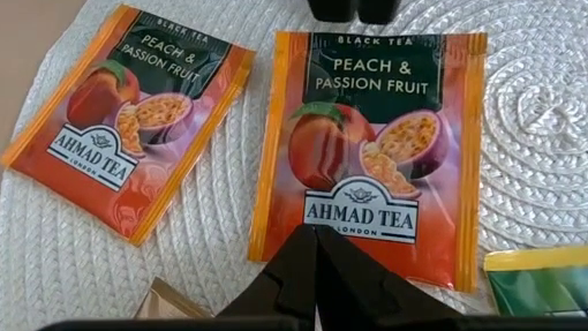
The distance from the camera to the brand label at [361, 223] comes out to 10.1 cm.
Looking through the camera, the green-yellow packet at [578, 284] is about 9.5 cm away.
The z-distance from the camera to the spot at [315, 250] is 8.6 cm.
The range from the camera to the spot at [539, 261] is 9.7 cm.
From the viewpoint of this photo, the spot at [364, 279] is 7.0 cm away.
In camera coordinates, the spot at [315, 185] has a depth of 10.5 cm.
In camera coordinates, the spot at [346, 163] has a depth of 10.6 cm.
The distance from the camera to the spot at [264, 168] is 10.9 cm.
